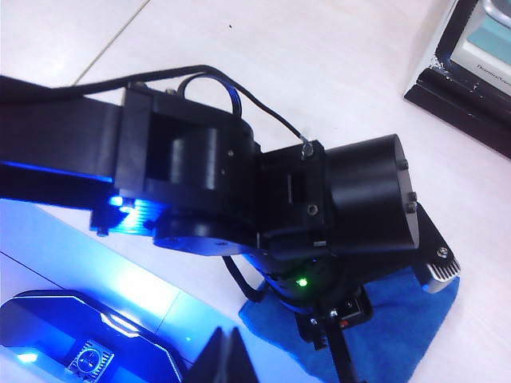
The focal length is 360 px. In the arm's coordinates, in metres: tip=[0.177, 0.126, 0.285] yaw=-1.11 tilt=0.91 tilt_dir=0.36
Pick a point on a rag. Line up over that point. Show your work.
Rag: at (408, 315)
Spot straight below the gripper: (214, 326)
Gap right in the picture ≈ 0.177 m
Gap up in the picture ≈ 0.014 m
Picture right, in the arm's axes = (cos(yaw), sin(yaw)) = (cos(-1.11), sin(-1.11)) = (0.445, -0.896)
Picture up, in the arm's axes = (-sin(yaw), cos(yaw)) = (0.896, 0.445)
Move = gap right · picture right + gap up · picture up = 0.177 · (0.445, -0.896) + 0.014 · (0.896, 0.445) = (0.091, -0.152) m
Target = tip + move = (0.177, 0.126) + (0.091, -0.152) = (0.268, -0.026) m
Distance to move = √(0.091² + (-0.152)²) = 0.177 m
Lined up before moving (within 0.02 m)? 0.177 ≥ 0.02, so no
